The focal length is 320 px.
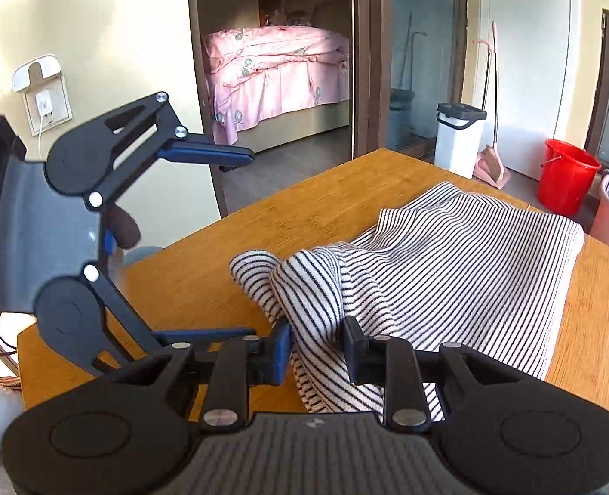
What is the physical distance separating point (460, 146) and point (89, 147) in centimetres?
157.5

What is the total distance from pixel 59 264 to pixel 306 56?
168.2 centimetres

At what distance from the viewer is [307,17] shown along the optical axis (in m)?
2.92

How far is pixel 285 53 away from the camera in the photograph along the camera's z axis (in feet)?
4.54

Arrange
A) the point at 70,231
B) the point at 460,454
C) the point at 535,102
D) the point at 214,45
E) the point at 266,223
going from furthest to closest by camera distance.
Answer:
1. the point at 535,102
2. the point at 214,45
3. the point at 266,223
4. the point at 70,231
5. the point at 460,454

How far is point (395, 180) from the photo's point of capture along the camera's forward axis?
0.43m

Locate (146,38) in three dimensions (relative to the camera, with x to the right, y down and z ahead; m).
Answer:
(-0.343, -0.446, 0.517)

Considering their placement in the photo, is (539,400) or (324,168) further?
(324,168)

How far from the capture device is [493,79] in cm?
138.8

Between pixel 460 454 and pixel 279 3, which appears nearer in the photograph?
pixel 460 454

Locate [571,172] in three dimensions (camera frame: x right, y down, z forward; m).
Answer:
(1.280, -0.365, 1.107)

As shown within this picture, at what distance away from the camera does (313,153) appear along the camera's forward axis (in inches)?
68.43

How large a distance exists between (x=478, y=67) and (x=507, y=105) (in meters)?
0.29

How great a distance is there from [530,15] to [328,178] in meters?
1.78

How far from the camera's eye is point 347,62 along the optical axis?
1.65 meters

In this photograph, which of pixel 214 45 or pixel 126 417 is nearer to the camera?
pixel 126 417

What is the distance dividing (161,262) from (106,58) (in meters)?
0.51

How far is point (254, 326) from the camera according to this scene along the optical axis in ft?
0.81

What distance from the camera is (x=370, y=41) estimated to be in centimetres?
108.4

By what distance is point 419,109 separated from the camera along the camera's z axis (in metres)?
1.76

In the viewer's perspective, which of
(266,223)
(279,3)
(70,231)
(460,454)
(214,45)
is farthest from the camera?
(279,3)

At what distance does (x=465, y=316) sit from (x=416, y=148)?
5.369ft

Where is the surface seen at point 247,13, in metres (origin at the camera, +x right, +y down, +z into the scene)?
(-0.690, -2.731, 2.977)
